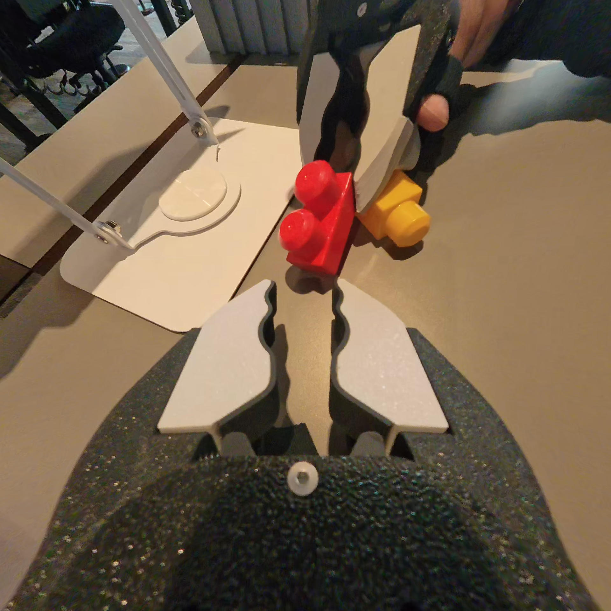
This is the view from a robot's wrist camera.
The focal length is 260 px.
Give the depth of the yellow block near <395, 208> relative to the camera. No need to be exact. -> 17 centimetres
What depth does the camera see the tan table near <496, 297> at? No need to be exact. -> 16 centimetres
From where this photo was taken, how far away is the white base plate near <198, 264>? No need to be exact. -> 20 centimetres
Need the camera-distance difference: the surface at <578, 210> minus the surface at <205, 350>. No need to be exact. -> 10 centimetres
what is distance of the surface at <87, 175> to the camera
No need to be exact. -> 28 centimetres
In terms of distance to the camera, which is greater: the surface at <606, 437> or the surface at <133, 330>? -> the surface at <133, 330>
